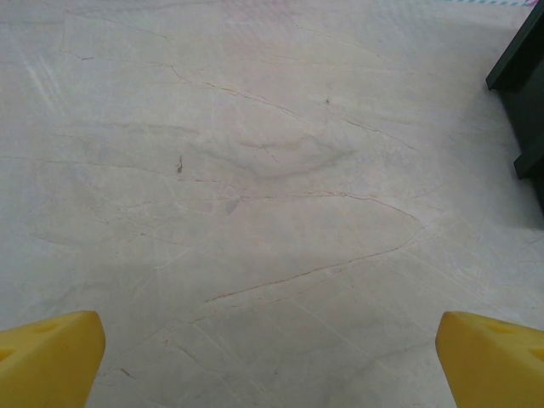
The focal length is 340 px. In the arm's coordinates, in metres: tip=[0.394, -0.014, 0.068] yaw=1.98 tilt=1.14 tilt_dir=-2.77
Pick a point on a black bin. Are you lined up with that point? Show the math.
Black bin: at (527, 94)
Where the gripper would land if lowered vertically: (260, 372)
Offset right in the picture ≈ 0.172 m
Offset up in the picture ≈ 0.160 m
Picture right, in the arm's axes = (cos(yaw), sin(yaw)) = (cos(1.98), sin(1.98)) = (-0.398, 0.917)
Picture up, in the arm's axes = (-sin(yaw), cos(yaw)) = (-0.917, -0.398)
Move = offset right × picture right + offset up × picture up = 0.172 × (-0.398, 0.917) + 0.160 × (-0.917, -0.398) = (-0.215, 0.094) m
Goal = tip + move = (0.394, -0.014) + (-0.215, 0.094) = (0.179, 0.080) m
Length of the move = √((-0.215)² + 0.094²) = 0.235 m
Lined up (within 0.02 m)? 0.235 ≥ 0.02, so no
